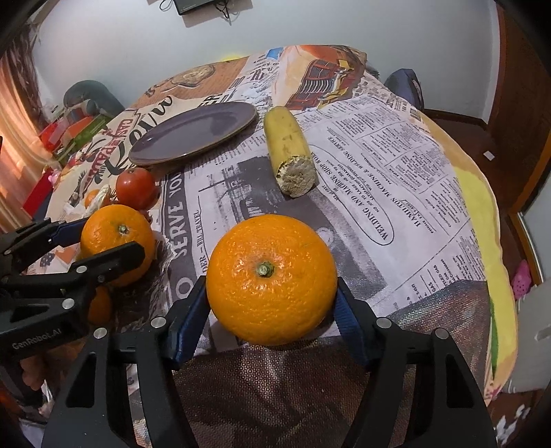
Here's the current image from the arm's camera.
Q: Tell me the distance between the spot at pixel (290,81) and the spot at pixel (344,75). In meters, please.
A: 0.107 meters.
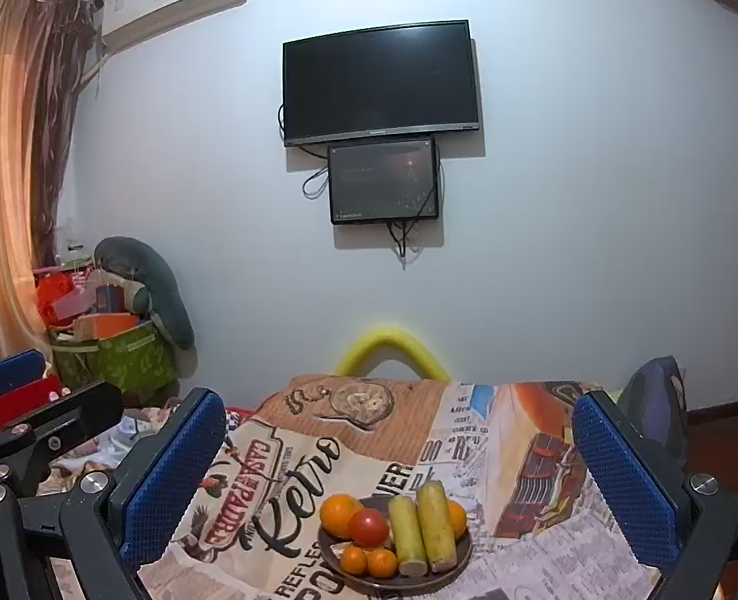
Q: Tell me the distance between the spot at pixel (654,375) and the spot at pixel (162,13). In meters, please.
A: 2.619 meters.
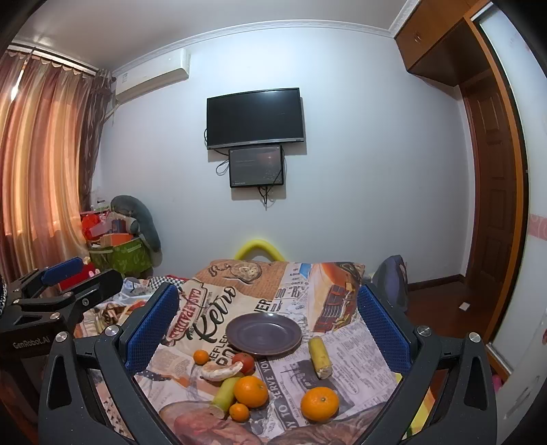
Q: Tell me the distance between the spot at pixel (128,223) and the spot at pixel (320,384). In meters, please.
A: 1.768 meters.
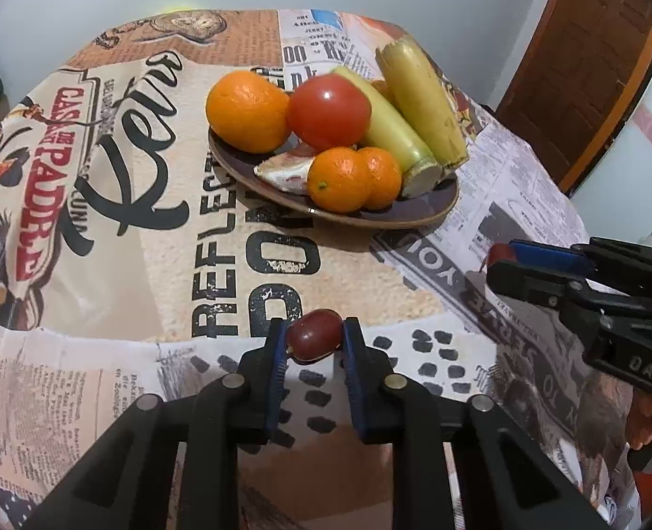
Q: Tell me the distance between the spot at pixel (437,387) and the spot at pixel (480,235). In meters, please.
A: 0.126 meters.
